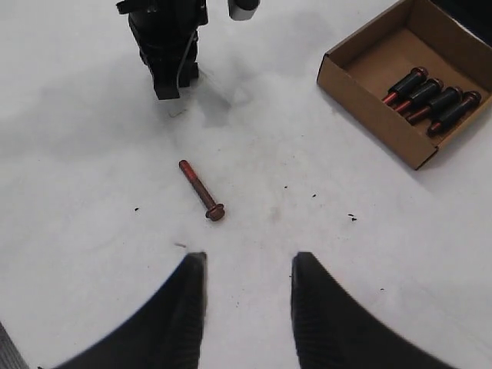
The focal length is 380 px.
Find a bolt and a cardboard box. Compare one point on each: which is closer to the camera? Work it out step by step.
Bolt: pixel (216, 211), depth: about 35.8 cm
Cardboard box: pixel (413, 34), depth: about 45.4 cm
Depths: 35.8 < 45.4
Closer: bolt
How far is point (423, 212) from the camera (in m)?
0.374
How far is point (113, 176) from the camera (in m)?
0.374
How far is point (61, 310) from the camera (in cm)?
32.9
